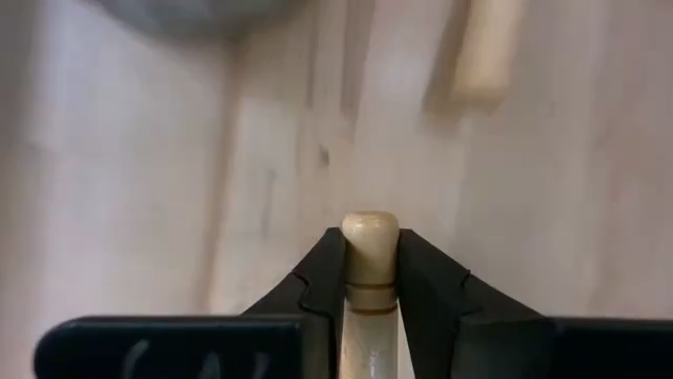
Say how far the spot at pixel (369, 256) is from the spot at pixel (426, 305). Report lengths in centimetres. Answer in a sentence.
The segment joining the spot at pixel (369, 256) and the spot at pixel (426, 305) has a length of 2.2 cm.
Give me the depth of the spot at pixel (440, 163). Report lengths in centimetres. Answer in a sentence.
The spot at pixel (440, 163) lies at roughly 13.2 cm from the camera.
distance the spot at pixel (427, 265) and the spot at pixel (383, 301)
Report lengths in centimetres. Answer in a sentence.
In the real scene, the spot at pixel (427, 265) and the spot at pixel (383, 301) are separated by 2.3 cm, point to point.
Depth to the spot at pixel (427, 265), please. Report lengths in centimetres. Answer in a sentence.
From the look of it, the spot at pixel (427, 265) is 7.9 cm from the camera.
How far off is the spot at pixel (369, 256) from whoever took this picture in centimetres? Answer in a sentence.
The distance between the lens and the spot at pixel (369, 256) is 9.4 cm.
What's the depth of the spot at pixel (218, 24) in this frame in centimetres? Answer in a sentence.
Along the camera's viewing axis, the spot at pixel (218, 24) is 12.6 cm out.
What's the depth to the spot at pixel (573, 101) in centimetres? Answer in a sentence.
The range from the camera to the spot at pixel (573, 101) is 13.4 cm.
